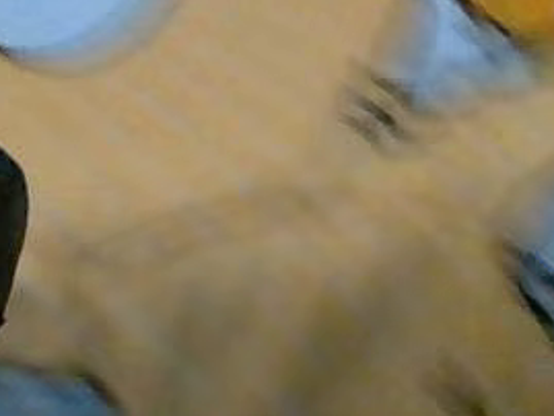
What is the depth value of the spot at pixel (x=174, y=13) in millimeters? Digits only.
473
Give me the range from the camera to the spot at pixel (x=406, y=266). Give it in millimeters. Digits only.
375
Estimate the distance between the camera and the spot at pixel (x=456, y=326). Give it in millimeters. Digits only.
375
